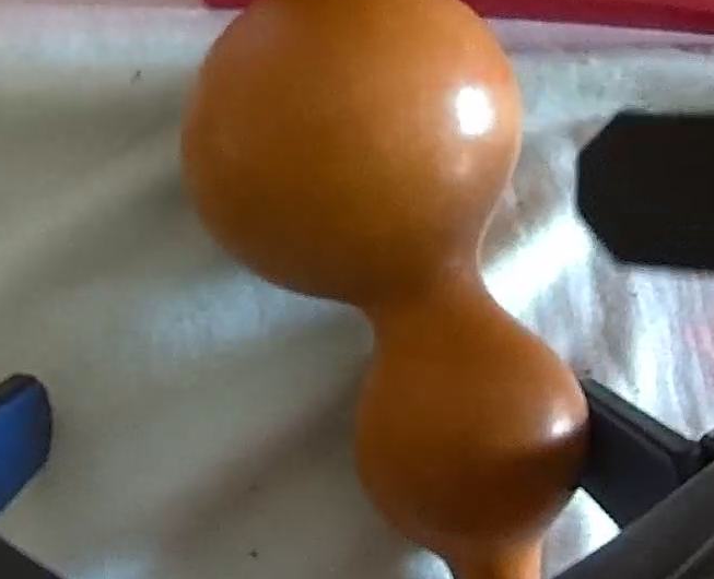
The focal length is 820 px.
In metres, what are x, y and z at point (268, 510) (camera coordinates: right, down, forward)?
(-0.017, 0.043, 0.153)

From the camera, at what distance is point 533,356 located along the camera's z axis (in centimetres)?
12.8

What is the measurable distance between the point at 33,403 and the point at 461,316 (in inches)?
2.94

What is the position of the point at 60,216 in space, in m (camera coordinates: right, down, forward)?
(-0.062, -0.014, 0.162)

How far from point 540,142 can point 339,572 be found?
0.099 m

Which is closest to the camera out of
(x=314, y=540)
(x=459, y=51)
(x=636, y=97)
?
(x=459, y=51)

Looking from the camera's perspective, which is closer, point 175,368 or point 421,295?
point 421,295

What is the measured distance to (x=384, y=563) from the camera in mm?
152

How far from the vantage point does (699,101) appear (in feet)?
0.589

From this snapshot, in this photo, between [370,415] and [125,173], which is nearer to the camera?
[370,415]

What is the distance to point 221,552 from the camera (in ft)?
0.493

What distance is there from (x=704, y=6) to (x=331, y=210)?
0.117 metres

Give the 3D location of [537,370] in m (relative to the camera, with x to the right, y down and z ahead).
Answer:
(0.028, 0.013, 0.127)

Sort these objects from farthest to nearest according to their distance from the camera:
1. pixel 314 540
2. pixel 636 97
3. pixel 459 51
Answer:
pixel 636 97 > pixel 314 540 > pixel 459 51

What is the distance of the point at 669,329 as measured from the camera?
6.62 inches

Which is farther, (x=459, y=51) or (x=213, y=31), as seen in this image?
(x=213, y=31)

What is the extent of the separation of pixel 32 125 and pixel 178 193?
38 millimetres

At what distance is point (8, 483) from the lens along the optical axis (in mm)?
124

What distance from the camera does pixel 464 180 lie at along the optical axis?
0.124 m

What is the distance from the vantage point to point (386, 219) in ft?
0.398

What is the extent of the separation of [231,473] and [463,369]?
0.177ft

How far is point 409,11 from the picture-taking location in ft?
0.399
